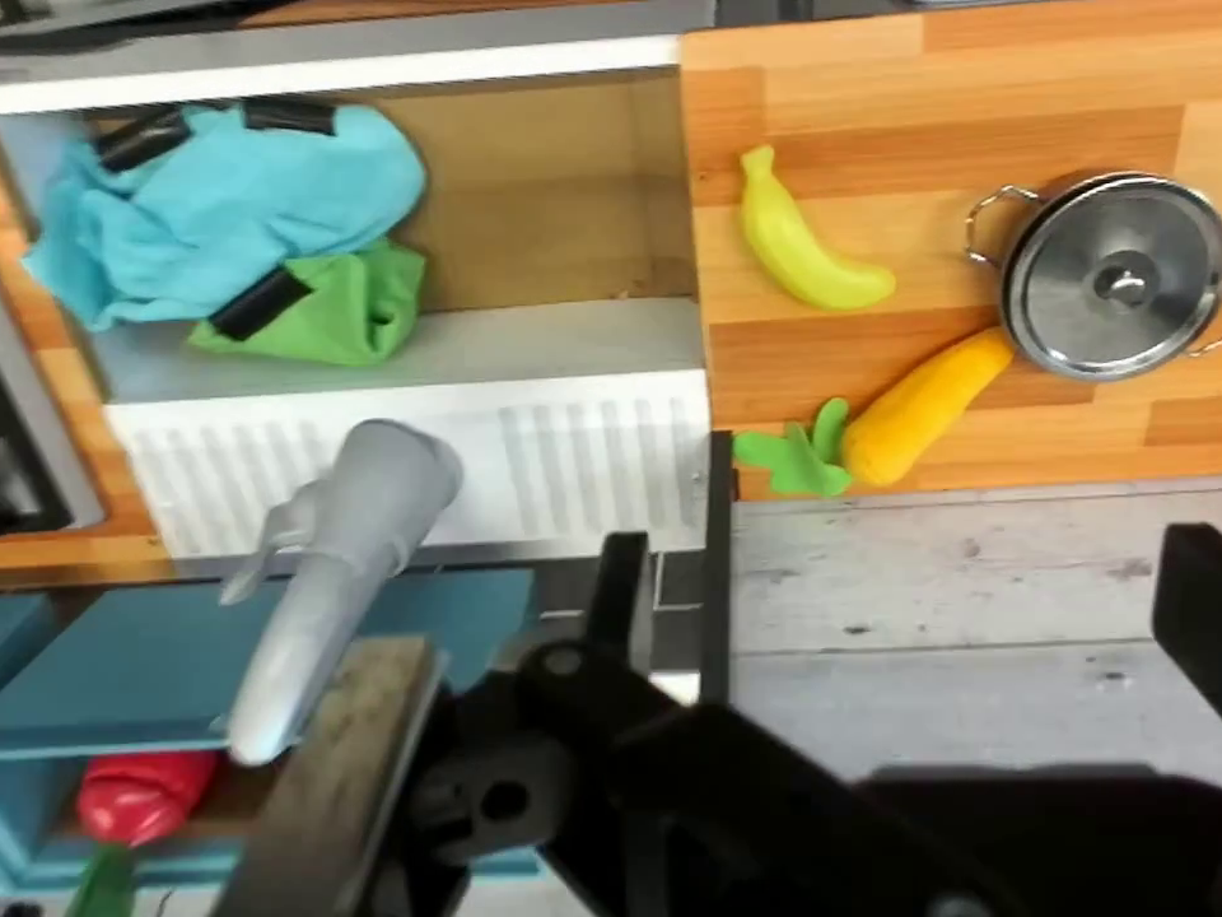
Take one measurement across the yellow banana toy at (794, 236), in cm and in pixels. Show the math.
Actual size ≈ 8.0 cm
Opposite edges: (742, 182), (863, 308)
Size in the image = √((863 - 742)² + (308 - 182)²) = 175 px
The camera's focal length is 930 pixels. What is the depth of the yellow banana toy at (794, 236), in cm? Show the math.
Distance = focal length · actual size / size in the image = 930 · 8.0 / 175 = 42.5 cm
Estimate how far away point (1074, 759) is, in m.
0.370
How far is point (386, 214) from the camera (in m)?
0.516
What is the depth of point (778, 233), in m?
0.422
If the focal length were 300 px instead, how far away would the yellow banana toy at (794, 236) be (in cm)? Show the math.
Distance = focal length · actual size / size in the image = 300 · 8.0 / 175 = 13.7 cm
